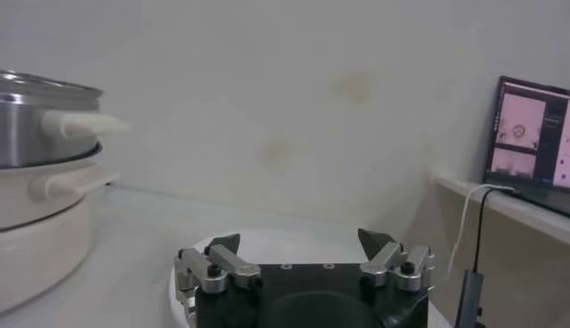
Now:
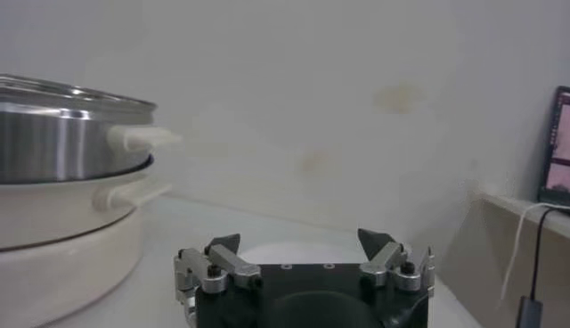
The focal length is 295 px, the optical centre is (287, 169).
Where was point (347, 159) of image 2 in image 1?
[308, 146]
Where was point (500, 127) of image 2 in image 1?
[451, 114]
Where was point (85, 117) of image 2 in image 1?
[17, 101]
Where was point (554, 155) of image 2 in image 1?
[497, 140]
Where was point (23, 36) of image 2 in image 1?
out of view
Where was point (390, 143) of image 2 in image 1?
[349, 130]
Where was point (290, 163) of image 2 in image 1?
[252, 152]
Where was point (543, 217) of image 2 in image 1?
[485, 197]
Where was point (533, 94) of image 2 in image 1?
[479, 84]
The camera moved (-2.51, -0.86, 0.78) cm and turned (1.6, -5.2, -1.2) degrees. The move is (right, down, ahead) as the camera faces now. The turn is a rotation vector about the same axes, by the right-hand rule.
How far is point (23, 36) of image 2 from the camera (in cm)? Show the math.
In image 1: out of view, so can't triangulate
Depth: about 65.8 cm
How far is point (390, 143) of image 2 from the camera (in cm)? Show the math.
In image 1: (349, 130)
Lens distortion: small
With the camera's turn undone = (349, 130) rotated by (-1.6, 5.2, 1.2) degrees = (378, 139)
Parallax in x = 378 - 390 = -12 px
Pixels from centre = 378 - 287 = 91 px
Depth = (focal length * move right - pixels from centre * move ahead) / parallax = (295 * (-2.51) - 91 * 0.78) / (-12) = (-740.45 - 70.98) / (-12) = -811.43 / (-12) = 67.6 cm
